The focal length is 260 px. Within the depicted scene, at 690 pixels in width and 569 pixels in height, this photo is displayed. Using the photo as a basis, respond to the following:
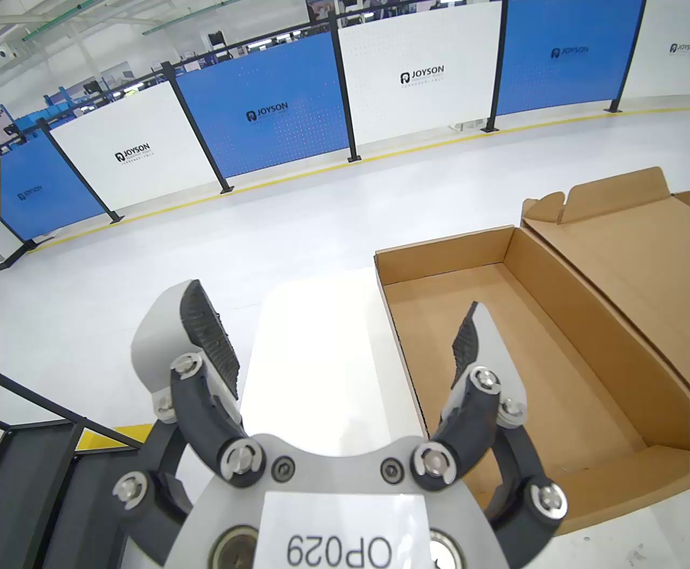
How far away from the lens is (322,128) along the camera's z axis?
101.58 inches

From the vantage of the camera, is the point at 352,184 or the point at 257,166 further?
the point at 257,166

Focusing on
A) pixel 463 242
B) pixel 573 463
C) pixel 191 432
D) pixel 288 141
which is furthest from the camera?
pixel 288 141

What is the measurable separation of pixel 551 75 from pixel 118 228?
4616 millimetres

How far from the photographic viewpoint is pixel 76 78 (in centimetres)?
304.1

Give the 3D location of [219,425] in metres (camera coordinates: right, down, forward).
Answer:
(-0.031, 0.037, 0.068)

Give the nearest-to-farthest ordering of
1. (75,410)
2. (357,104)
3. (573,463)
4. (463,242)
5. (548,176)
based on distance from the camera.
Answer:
1. (573,463)
2. (463,242)
3. (75,410)
4. (548,176)
5. (357,104)

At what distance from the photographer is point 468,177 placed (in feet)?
6.626

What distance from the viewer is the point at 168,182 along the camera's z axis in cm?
273.2

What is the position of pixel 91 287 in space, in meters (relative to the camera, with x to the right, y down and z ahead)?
(-1.940, -0.016, 1.977)

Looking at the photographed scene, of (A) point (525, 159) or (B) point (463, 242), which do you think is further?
(A) point (525, 159)

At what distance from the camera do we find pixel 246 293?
1572 millimetres

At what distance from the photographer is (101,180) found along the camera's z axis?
2612 mm

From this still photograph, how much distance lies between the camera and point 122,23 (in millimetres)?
2730

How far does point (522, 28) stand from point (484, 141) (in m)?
0.918

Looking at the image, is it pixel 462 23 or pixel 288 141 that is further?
pixel 288 141

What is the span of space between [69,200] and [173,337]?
399.7 centimetres

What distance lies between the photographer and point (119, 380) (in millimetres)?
1280

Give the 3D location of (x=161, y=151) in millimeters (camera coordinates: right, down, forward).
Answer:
(-1742, -1405, 2533)

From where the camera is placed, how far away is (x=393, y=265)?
396mm

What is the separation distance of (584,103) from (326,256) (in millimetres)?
3233

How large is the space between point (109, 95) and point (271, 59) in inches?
63.47

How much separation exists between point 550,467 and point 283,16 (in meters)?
4.448
